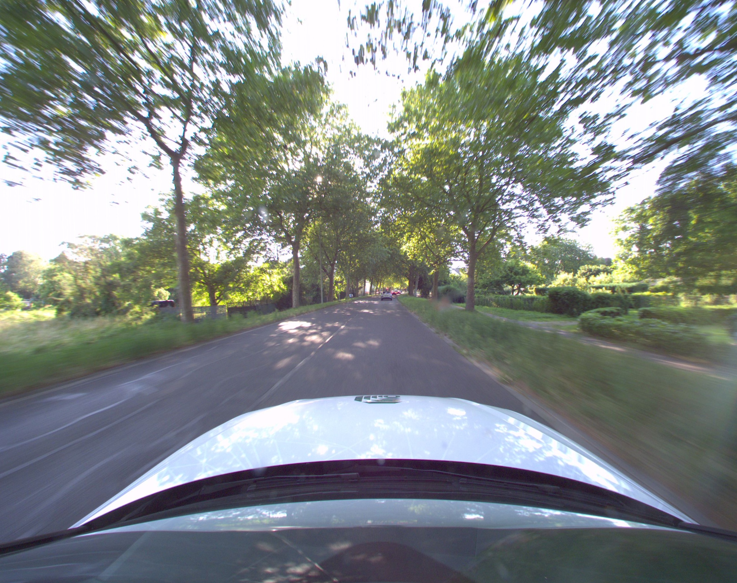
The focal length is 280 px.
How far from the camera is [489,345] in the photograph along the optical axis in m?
5.71

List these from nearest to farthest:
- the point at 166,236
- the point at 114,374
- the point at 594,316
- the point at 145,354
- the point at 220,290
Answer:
the point at 114,374
the point at 145,354
the point at 594,316
the point at 166,236
the point at 220,290

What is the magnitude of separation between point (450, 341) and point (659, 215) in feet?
32.4

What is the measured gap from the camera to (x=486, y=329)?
7413 mm

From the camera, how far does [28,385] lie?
4606 millimetres

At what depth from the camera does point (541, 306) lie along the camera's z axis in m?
28.1

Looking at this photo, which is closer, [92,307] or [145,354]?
[145,354]

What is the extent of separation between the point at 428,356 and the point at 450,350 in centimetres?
78

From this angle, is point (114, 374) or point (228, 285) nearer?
point (114, 374)

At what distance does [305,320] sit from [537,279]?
37.7m

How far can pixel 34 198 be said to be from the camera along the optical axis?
678 centimetres

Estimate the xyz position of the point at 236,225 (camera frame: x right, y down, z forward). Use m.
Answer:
(-9.43, -4.63, 20.15)

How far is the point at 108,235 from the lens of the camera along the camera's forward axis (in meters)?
48.3

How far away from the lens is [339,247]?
3534 centimetres

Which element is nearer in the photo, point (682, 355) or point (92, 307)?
point (682, 355)

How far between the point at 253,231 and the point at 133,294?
11316 millimetres

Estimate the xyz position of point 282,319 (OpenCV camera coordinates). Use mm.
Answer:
(-4695, 1513, 15450)

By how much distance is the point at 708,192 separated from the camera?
28.1ft

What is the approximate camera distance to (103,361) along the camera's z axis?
5871mm

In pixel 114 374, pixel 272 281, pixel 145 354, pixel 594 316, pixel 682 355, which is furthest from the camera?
pixel 272 281

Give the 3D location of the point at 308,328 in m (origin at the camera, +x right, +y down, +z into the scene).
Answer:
(-2.47, 1.50, 11.63)

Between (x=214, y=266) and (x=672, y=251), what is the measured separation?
100ft

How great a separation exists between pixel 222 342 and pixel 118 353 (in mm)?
2543
